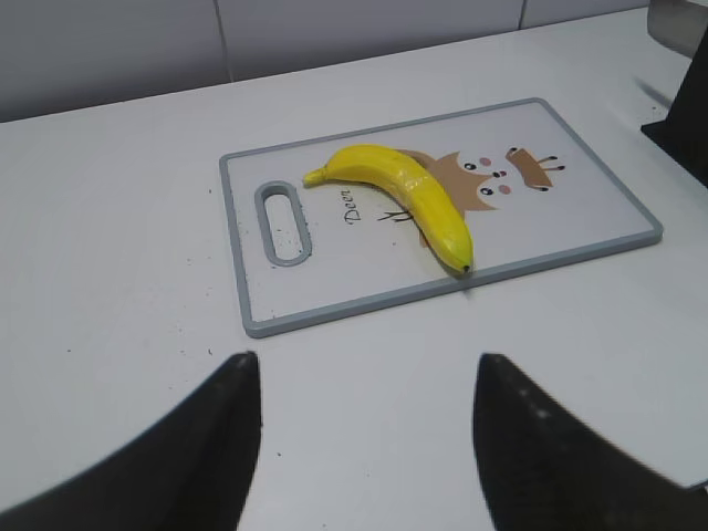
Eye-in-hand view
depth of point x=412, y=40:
0.725 metres
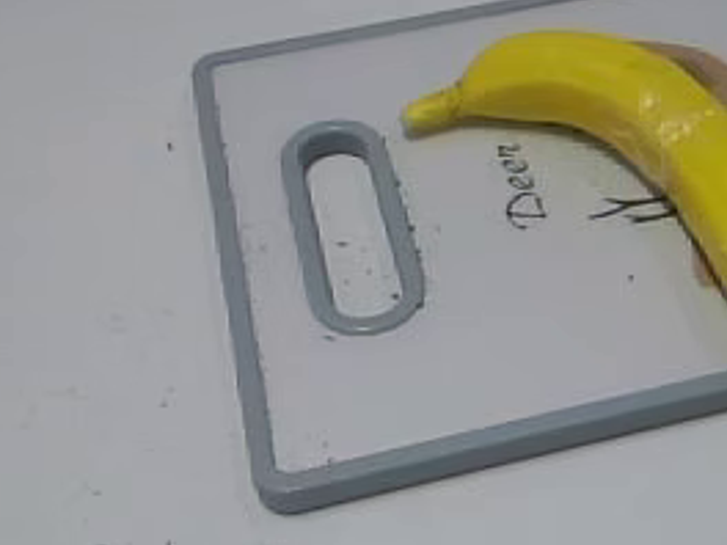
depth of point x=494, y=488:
0.410 metres
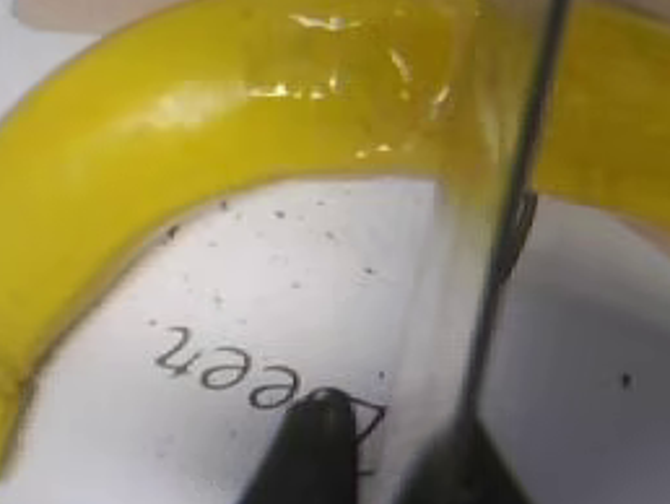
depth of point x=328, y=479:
0.103 metres
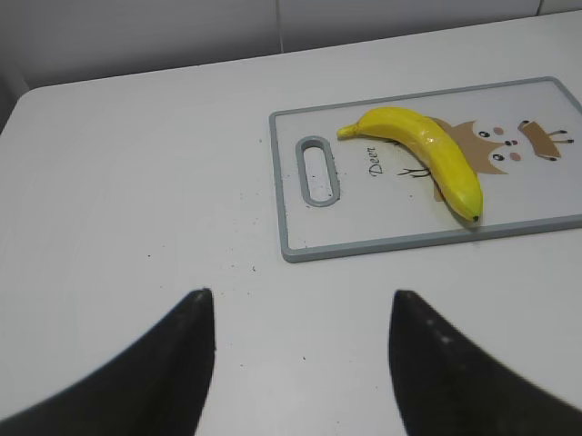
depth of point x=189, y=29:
0.660 metres
